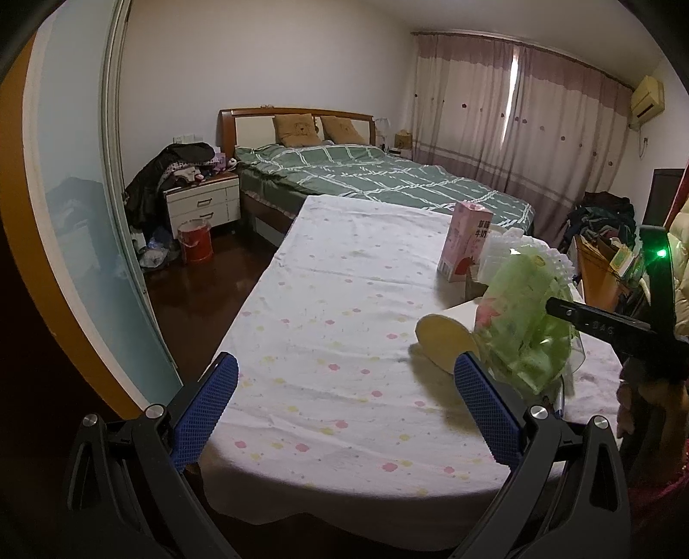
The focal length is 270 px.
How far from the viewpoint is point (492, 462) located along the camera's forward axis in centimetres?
17.6

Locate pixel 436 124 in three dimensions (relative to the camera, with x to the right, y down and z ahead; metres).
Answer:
(1.268, -2.136, 2.948)

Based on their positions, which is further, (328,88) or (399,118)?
(399,118)

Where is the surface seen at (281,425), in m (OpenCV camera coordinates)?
(-0.053, 0.123, 0.201)

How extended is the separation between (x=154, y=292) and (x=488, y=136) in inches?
147.40

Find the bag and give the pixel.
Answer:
(529, 322)

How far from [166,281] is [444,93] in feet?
12.370

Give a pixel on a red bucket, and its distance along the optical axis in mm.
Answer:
(196, 241), 1589 mm

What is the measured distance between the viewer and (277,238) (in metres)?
1.806

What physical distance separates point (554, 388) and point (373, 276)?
0.298 metres

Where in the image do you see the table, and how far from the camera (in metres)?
(344, 301), 0.349 metres

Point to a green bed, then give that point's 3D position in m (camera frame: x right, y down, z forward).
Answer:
[379, 180], at (0.247, -0.696, 1.696)

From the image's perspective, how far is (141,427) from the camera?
53mm

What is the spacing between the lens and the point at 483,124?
2526 millimetres

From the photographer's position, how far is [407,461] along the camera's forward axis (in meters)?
0.183

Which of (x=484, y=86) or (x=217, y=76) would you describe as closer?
(x=217, y=76)

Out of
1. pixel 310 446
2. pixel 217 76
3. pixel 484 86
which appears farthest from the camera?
pixel 484 86

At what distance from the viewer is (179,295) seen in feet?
4.634

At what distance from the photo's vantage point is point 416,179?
6.247ft

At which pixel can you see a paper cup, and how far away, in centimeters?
(443, 344), 26.0 centimeters

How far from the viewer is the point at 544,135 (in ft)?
6.679

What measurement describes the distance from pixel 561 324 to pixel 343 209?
19.69 inches
